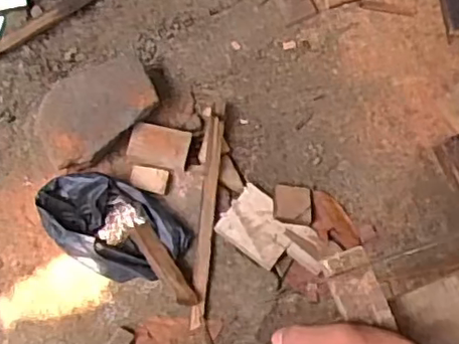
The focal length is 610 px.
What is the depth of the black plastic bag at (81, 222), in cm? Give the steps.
Opposite edges: (40, 187), (182, 257)
Actual size ≈ 24.8 cm
Size in pixels = √((182 − 40)² + (257 − 187)²) = 158 px
Depth = focal length × actual size / size in pixels = 610 × 24.8 / 158 = 95.7 cm
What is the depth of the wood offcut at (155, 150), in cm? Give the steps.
Opposite edges: (129, 141), (188, 153)
Actual size ≈ 9.7 cm
Size in pixels = √((188 − 129)² + (153 − 141)²) = 60 px
Depth = focal length × actual size / size in pixels = 610 × 9.7 / 60 = 98.6 cm
